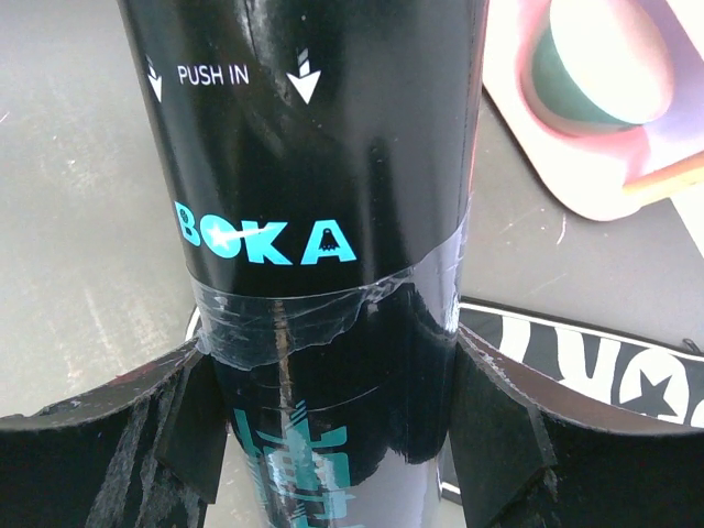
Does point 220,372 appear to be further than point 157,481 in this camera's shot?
Yes

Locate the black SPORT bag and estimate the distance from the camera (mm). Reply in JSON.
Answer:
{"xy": [600, 364], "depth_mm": 408}

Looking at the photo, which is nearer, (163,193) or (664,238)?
(163,193)

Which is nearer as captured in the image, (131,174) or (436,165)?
(436,165)

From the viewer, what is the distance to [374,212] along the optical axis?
7.2 centimetres

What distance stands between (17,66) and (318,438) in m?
0.36

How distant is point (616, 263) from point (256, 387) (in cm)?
50.7

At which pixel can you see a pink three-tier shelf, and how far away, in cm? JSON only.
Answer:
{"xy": [572, 165], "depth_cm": 45.3}

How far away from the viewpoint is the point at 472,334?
0.13 m

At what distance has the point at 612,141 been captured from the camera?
1.568 ft

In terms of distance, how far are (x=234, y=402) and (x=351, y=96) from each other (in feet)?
0.24

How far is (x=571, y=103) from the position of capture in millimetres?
390

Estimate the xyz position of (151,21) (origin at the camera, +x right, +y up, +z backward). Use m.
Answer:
(-0.028, 0.034, -0.059)

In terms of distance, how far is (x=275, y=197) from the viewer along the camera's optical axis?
68 mm

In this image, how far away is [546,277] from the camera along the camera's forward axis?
44.0cm

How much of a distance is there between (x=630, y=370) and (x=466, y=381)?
40.0 cm

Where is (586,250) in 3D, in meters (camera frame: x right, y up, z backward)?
(0.258, 0.019, -0.470)

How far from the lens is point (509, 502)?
0.281ft

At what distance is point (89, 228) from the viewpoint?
11.81 inches
